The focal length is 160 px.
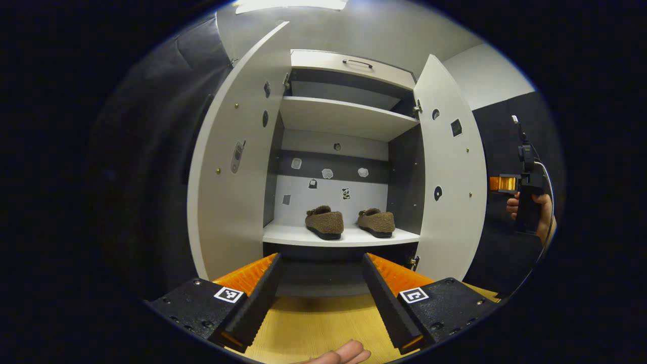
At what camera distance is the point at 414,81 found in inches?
17.56

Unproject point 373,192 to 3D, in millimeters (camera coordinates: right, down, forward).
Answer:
(217, 36, 679)

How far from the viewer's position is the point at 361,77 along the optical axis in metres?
0.447

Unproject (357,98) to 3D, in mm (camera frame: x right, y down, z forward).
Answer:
(149, -430, 603)

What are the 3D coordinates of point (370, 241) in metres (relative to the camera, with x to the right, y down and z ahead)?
(0.125, 0.171, 0.396)

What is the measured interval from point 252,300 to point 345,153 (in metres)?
0.665

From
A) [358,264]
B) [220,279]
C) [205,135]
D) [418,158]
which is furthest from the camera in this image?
[358,264]

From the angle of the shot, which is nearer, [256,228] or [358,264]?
[256,228]

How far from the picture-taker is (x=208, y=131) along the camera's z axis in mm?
123

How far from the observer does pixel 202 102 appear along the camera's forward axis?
0.501m

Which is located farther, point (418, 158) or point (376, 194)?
point (376, 194)

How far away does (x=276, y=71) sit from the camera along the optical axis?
281 mm

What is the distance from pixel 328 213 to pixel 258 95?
1.156 ft

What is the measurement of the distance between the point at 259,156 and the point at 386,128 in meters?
0.485

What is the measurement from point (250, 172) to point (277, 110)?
232 millimetres

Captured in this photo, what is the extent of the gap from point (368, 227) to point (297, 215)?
30.4 centimetres

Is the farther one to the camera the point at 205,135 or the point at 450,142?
the point at 450,142

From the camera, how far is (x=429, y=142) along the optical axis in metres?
0.406

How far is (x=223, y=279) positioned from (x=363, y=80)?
677 mm

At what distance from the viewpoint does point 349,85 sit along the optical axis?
20.12 inches

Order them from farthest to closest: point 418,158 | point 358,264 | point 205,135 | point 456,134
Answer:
point 358,264 → point 418,158 → point 456,134 → point 205,135

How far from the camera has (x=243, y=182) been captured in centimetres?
24.2

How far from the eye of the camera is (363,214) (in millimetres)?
552
